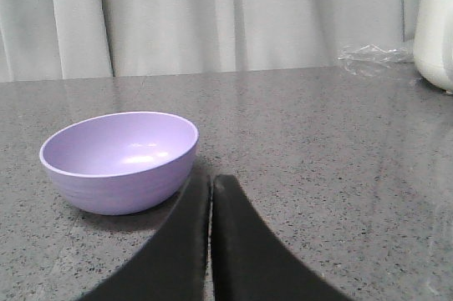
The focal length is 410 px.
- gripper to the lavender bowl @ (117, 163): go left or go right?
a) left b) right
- a) left
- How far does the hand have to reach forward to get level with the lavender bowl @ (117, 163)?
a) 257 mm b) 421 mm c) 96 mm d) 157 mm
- a) 257 mm
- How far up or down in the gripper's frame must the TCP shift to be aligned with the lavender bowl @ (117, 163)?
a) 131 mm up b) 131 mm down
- b) 131 mm down
